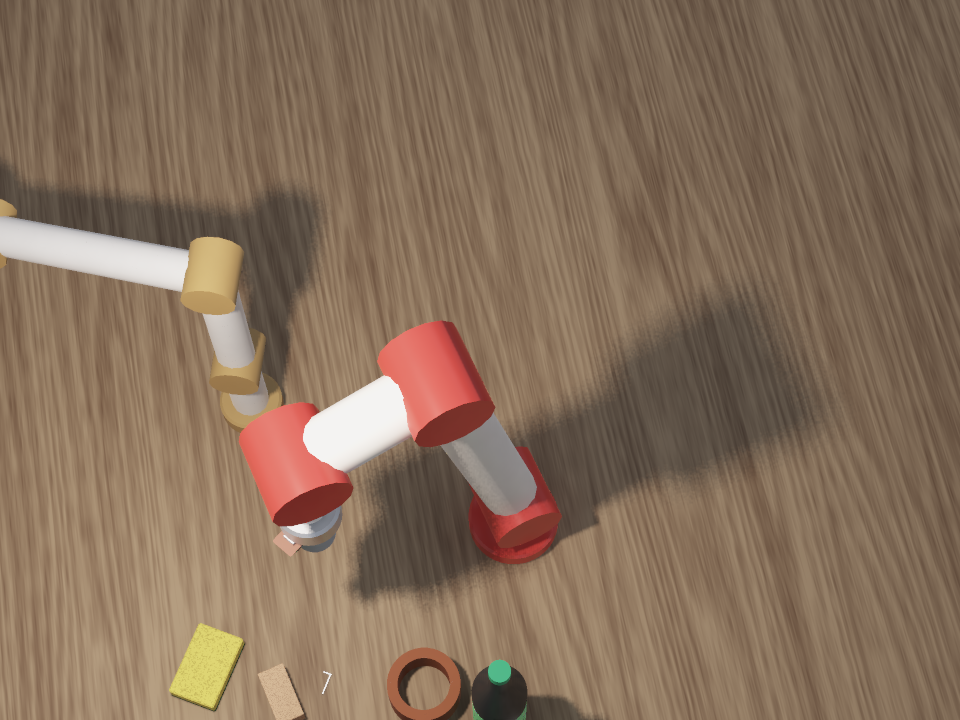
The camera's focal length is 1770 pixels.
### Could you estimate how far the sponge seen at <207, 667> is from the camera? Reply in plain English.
It's 2.59 m away.

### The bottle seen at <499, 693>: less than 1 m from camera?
nope

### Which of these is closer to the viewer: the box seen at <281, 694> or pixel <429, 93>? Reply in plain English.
The box seen at <281, 694> is closest.

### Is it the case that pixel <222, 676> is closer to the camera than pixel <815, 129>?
yep

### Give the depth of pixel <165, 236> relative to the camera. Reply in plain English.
About 2.91 m.

